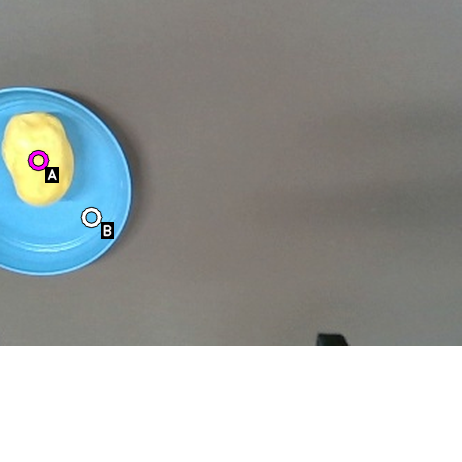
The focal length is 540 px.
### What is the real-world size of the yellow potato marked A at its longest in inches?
3.4

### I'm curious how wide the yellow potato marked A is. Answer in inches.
2.4

